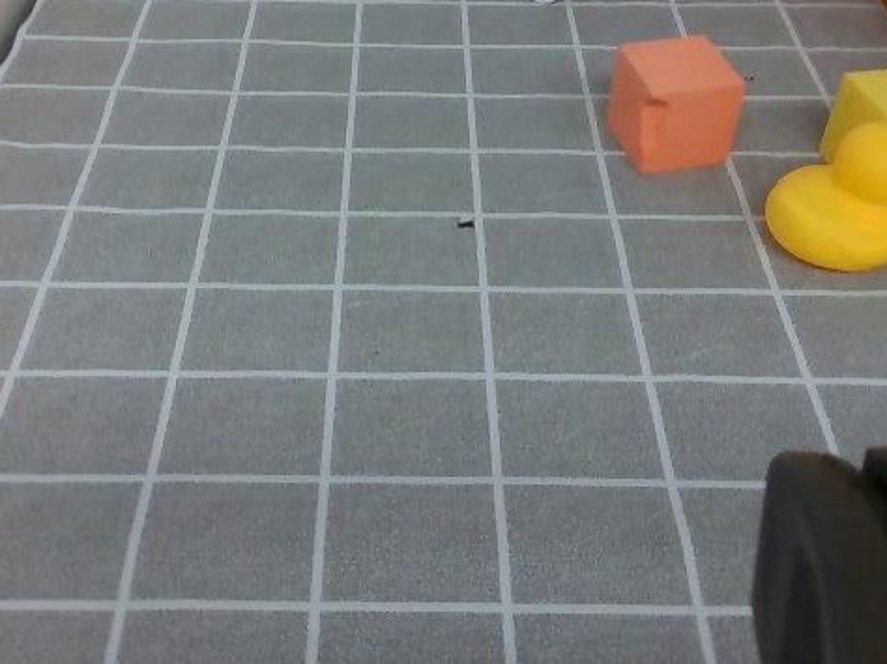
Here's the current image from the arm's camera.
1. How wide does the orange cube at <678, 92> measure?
52mm
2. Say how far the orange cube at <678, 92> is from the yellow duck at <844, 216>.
72mm
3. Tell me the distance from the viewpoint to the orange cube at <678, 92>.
407mm
